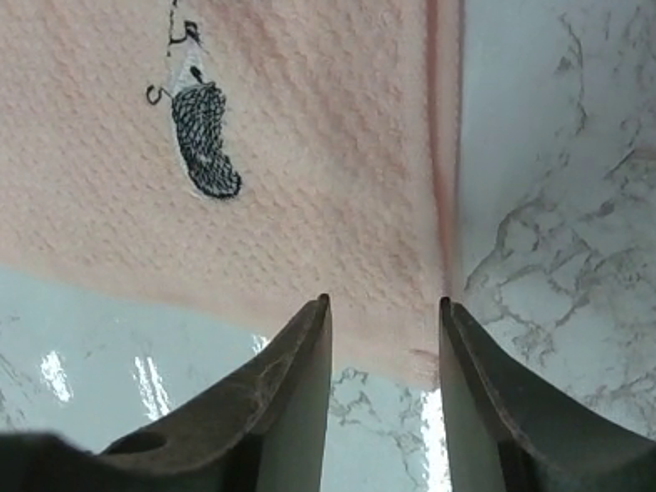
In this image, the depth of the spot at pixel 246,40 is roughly 15.7 cm.
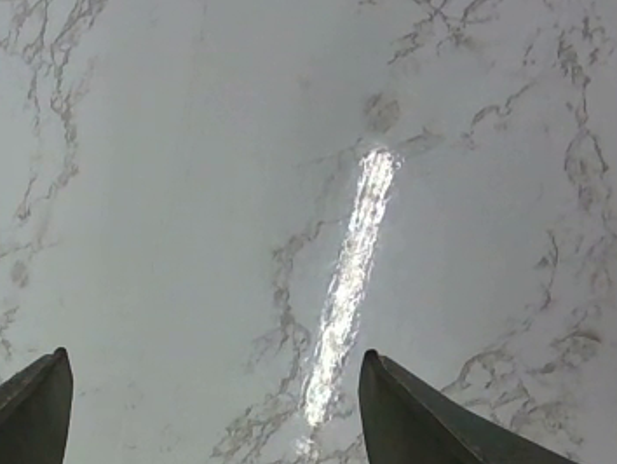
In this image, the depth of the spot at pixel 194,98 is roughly 27.2 cm.
